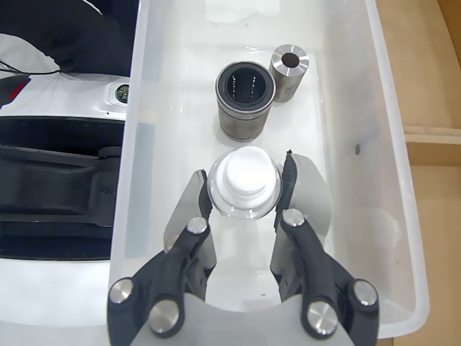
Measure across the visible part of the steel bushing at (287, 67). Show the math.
Real size ≈ 6.1 cm
Edges: (280, 102), (293, 44)
Size in the image = √((293 − 280)² + (102 − 44)²) = 59 px
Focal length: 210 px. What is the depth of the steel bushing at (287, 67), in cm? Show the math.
Depth = focal length × real size ÷ size in the image = 210 × 6.1 ÷ 59 = 21.7 cm
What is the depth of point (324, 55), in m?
0.26
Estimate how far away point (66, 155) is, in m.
0.53
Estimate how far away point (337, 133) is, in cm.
23.0
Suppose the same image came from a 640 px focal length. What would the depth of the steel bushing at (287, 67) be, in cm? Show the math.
Depth = focal length × real size ÷ size in the image = 640 × 6.1 ÷ 59 = 66.2 cm
